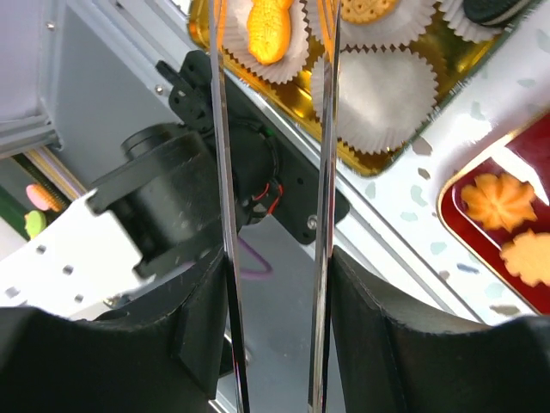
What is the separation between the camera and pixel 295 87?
0.244 metres

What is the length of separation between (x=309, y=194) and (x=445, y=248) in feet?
0.395

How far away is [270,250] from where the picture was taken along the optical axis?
1.222 feet

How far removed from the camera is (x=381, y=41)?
0.678ft

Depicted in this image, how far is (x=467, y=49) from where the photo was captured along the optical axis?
18.5 cm

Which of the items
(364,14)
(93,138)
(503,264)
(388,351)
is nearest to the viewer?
(388,351)

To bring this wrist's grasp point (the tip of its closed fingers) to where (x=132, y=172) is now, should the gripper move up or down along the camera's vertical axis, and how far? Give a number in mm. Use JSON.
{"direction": "up", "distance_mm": 40}

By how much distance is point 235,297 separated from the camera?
0.434 feet

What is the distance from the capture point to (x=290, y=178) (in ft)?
1.003

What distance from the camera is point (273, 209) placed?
1.086 feet

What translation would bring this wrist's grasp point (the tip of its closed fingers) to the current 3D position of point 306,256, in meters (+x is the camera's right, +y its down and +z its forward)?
(0.027, 0.029, 0.200)

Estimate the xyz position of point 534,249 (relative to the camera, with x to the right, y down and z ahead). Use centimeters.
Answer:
(16.8, 2.5, 22.2)

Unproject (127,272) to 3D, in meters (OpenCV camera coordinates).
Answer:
(-0.090, 0.035, 0.197)

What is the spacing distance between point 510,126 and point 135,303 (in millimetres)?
233

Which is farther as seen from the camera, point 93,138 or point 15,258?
point 93,138

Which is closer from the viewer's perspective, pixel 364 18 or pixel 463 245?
pixel 364 18

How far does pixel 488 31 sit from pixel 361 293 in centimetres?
16.4

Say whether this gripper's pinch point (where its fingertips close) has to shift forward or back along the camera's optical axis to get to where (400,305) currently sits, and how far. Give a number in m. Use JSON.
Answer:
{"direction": "back", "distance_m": 0.068}

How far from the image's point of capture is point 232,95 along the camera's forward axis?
0.967ft

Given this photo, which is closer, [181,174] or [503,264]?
[181,174]

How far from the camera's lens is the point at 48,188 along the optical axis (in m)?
0.504

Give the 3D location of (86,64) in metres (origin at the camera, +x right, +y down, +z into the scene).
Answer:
(-0.222, -0.168, 0.380)

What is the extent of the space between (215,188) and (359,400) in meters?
0.145

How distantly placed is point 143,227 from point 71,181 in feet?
1.280

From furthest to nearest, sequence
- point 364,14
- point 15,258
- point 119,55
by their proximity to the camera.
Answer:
point 119,55 > point 364,14 > point 15,258

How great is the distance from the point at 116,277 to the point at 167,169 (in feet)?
0.228

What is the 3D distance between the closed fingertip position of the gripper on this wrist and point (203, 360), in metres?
0.063
